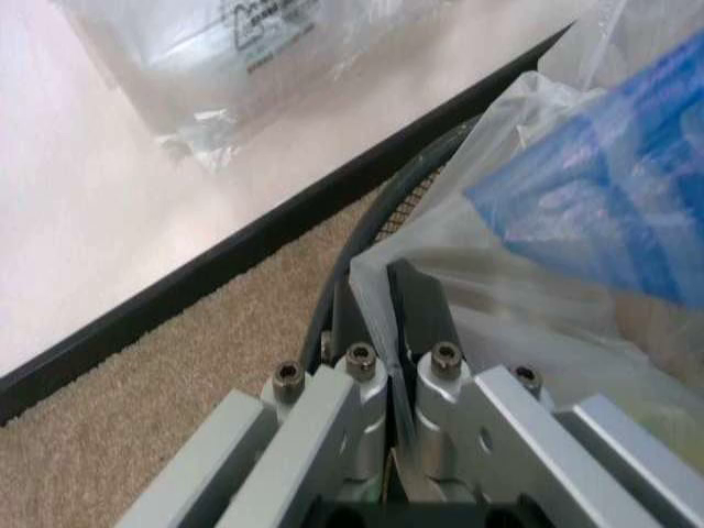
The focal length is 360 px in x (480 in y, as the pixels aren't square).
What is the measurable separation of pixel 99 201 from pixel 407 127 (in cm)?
32.8

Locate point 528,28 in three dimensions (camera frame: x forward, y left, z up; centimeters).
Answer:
(43.8, -22.0, 21.9)

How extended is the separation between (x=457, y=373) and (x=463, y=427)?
0.034 ft

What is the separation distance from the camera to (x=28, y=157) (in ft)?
0.843

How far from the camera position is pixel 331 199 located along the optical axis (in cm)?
44.4

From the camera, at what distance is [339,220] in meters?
0.461

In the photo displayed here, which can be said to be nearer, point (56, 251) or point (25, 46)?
point (25, 46)

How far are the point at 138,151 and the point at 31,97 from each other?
7.0cm

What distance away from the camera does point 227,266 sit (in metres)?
0.425

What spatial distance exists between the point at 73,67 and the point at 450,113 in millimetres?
386

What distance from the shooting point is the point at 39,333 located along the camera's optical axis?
0.358 m

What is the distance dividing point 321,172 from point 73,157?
232mm

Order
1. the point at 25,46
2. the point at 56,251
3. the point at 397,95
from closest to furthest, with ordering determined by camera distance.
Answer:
the point at 25,46 → the point at 56,251 → the point at 397,95

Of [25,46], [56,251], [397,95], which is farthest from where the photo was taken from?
[397,95]

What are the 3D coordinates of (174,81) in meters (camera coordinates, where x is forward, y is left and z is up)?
(0.201, 0.099, 0.078)

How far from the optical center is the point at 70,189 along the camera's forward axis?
28.6 centimetres

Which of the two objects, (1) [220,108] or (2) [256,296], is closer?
(1) [220,108]

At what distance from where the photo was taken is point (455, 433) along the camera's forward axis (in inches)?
3.51

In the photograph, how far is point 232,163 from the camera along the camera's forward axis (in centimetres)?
35.2

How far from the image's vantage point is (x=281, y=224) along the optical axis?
0.429 metres

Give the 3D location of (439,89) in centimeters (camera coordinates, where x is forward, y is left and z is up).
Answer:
(42.7, -10.8, 15.8)

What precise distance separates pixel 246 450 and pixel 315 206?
374 millimetres

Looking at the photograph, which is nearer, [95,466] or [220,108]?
[220,108]
